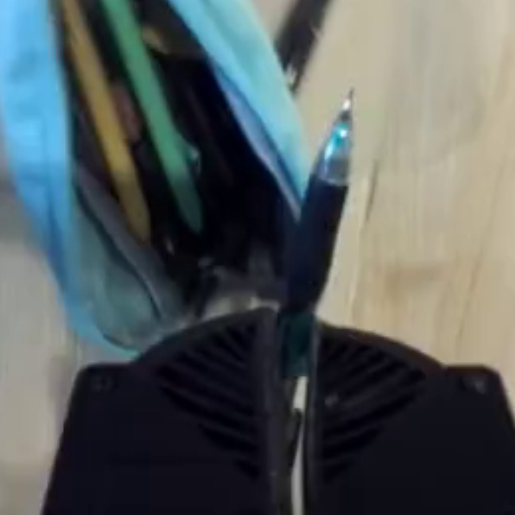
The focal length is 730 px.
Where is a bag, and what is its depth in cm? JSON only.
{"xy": [139, 282], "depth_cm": 28.3}
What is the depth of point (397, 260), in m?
0.365
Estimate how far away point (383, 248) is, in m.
0.362
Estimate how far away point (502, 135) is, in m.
0.367
